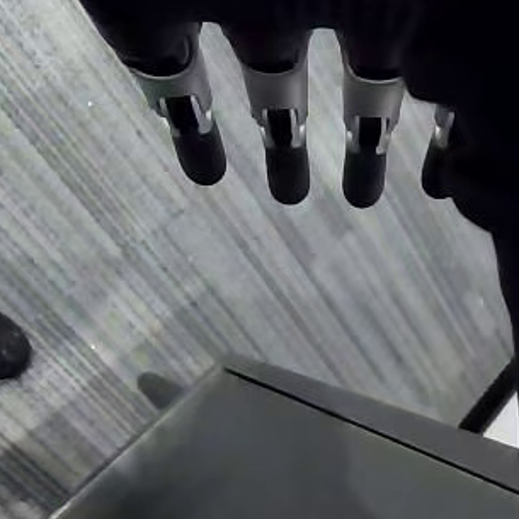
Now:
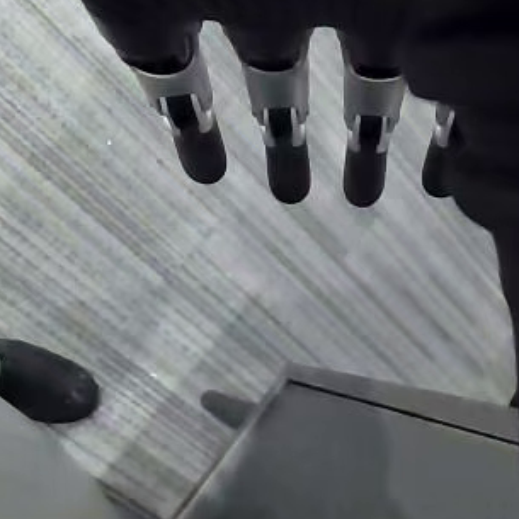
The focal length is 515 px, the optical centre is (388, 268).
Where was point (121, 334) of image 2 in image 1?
[66, 299]
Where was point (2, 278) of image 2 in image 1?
out of view
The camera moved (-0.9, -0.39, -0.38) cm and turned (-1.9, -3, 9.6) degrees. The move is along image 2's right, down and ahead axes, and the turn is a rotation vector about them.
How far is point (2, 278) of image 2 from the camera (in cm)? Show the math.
Match in image 1: out of view, so can't triangulate
Depth ≈ 50.0 cm
